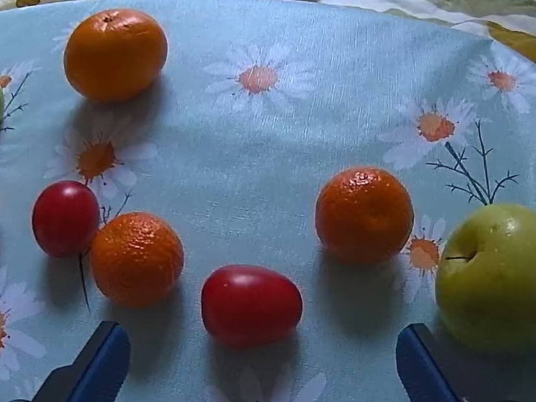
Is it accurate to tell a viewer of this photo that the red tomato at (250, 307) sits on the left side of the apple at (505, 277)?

yes

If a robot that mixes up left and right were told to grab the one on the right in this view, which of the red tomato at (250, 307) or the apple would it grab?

the red tomato

